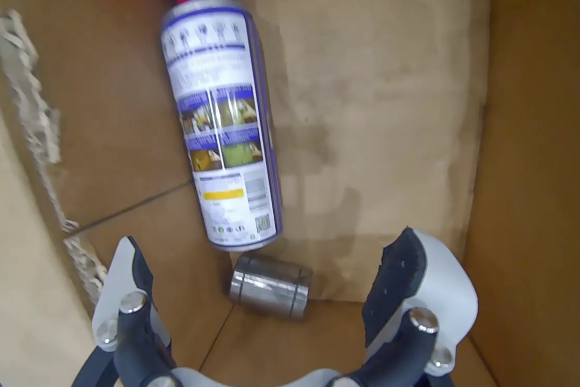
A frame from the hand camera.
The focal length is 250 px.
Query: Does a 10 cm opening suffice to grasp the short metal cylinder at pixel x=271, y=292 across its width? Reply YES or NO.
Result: YES
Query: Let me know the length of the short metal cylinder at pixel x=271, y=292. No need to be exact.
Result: roughly 7 cm
